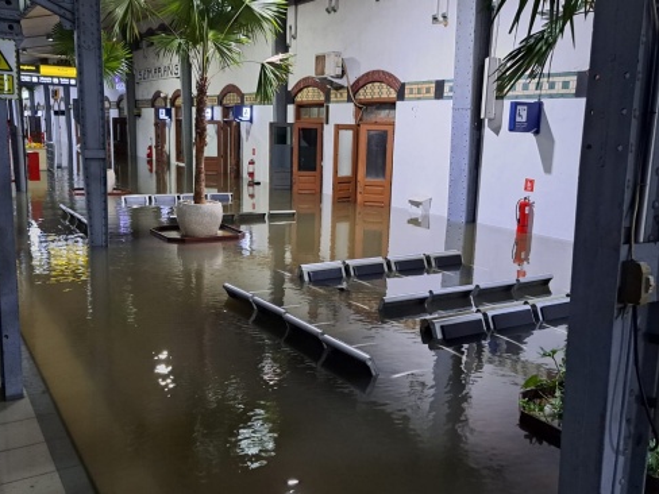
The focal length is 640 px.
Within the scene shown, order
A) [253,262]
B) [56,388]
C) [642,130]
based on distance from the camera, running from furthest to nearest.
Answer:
[253,262], [56,388], [642,130]

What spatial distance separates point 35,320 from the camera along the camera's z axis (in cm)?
601

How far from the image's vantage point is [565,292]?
756 centimetres

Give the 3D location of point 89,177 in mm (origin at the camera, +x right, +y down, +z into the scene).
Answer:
(-3471, -1007, 9225)

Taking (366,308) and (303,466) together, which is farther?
(366,308)

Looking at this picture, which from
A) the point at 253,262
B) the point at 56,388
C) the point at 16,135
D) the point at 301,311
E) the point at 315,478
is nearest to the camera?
the point at 315,478

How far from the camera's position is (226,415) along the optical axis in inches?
164

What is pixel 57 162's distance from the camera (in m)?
25.3

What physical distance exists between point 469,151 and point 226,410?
31.3 ft

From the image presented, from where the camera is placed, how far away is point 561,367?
4.61 meters

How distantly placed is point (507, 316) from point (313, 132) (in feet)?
40.1

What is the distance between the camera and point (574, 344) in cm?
237

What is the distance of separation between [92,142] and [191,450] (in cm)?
663

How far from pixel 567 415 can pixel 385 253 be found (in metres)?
7.34

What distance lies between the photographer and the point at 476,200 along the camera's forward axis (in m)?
12.9

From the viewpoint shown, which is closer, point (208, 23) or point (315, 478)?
point (315, 478)

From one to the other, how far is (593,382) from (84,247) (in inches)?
337

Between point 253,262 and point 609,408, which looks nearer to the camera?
point 609,408

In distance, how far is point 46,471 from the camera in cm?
345

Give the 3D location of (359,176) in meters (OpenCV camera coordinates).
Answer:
(0.76, -1.78, 16.04)

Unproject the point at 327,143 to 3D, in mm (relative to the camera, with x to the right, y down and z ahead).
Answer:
(-56, -2799, 17328)

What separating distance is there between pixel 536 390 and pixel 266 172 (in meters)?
16.6

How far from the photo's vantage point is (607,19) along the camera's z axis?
219 centimetres
